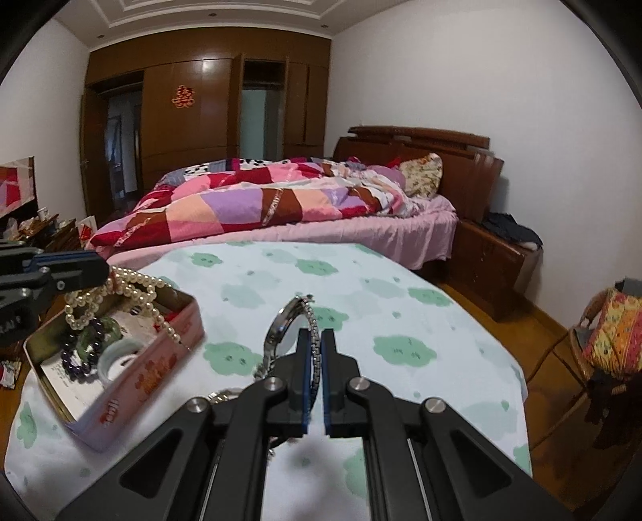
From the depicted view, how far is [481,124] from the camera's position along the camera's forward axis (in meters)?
1.261

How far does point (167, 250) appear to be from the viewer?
779 mm

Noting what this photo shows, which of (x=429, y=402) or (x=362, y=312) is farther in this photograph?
(x=362, y=312)

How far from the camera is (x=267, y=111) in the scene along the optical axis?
3.329m

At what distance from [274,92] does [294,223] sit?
10.752ft

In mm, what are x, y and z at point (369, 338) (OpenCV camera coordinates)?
(63, 73, 268)

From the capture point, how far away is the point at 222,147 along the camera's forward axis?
2809 millimetres

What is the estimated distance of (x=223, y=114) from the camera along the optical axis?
2.578m

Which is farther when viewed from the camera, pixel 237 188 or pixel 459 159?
pixel 459 159

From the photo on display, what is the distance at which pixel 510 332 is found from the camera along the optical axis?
109.8 cm

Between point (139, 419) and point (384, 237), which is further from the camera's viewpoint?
point (384, 237)

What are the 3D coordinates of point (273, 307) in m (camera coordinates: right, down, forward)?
(-0.051, 0.044, 0.311)

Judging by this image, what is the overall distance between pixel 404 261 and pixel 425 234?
0.672 feet

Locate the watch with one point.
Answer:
(281, 333)

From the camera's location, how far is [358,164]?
6.672 feet

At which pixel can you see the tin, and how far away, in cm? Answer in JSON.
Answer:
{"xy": [120, 385], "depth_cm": 14.1}

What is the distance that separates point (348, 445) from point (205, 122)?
3.464 m

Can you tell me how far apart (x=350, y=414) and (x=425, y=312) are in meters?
0.274

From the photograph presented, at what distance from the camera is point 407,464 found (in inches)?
1.57
